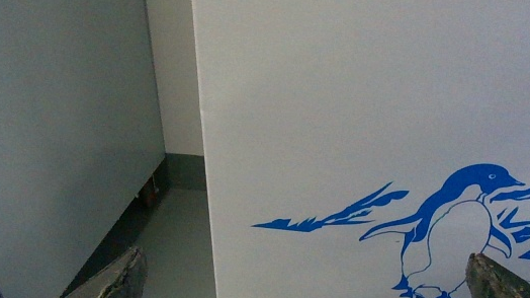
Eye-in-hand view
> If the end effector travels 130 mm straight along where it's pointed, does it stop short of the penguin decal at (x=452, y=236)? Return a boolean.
true
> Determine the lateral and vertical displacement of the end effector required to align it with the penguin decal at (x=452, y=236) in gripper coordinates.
right 12.8 cm, down 11.7 cm
